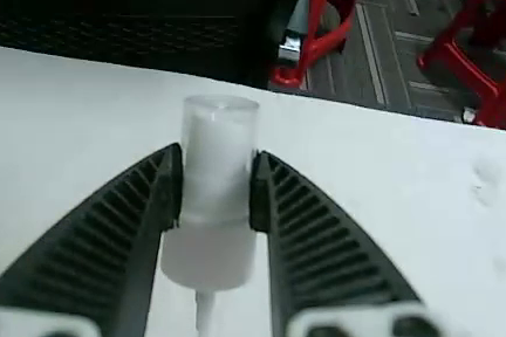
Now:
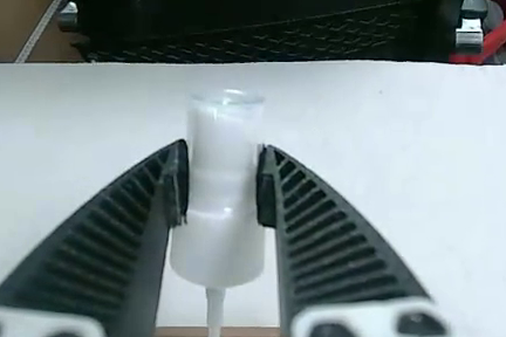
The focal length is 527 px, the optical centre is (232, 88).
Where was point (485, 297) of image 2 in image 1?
hidden
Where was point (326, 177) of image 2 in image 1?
hidden
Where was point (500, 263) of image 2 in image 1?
hidden
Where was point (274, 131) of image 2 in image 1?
[107, 126]
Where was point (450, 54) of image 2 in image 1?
[272, 64]
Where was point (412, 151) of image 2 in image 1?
hidden
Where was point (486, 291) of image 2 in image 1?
hidden
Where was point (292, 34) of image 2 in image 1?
[143, 27]
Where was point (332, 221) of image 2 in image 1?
on the gripper
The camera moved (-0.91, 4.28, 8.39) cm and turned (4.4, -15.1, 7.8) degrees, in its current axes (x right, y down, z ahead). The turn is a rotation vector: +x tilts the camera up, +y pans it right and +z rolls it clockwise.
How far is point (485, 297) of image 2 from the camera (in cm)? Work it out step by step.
Same point in image 1: hidden, so can't triangulate
Depth ≈ 27.2 cm
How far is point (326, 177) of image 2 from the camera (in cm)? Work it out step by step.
Same point in image 1: hidden, so can't triangulate
Depth ≈ 34.0 cm
